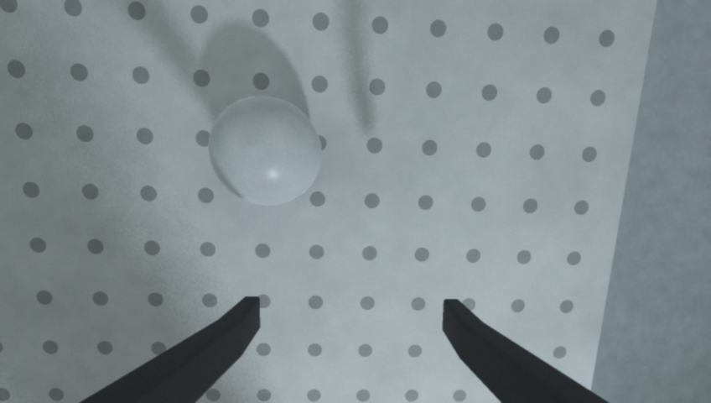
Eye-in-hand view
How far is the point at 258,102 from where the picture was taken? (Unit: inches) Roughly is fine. About 5in
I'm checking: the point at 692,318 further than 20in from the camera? Yes
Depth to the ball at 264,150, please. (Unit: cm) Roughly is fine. About 11cm
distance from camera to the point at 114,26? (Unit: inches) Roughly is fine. About 6in
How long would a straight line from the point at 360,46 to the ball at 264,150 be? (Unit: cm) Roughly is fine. About 10cm
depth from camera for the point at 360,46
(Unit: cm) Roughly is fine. About 16cm
